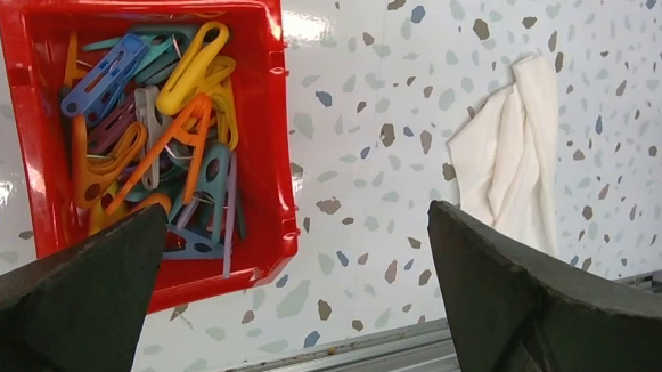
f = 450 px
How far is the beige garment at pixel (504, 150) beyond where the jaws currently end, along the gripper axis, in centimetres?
18.4
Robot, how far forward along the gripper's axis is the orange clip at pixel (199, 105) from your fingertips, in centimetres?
8.8
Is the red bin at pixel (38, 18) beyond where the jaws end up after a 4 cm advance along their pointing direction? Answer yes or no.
yes
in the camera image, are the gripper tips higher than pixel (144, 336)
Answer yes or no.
yes
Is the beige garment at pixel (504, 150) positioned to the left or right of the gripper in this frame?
right
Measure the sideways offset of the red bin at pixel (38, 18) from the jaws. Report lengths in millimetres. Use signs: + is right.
-109
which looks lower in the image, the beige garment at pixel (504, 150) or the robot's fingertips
the robot's fingertips
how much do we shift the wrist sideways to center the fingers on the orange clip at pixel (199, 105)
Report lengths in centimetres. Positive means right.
-5.6
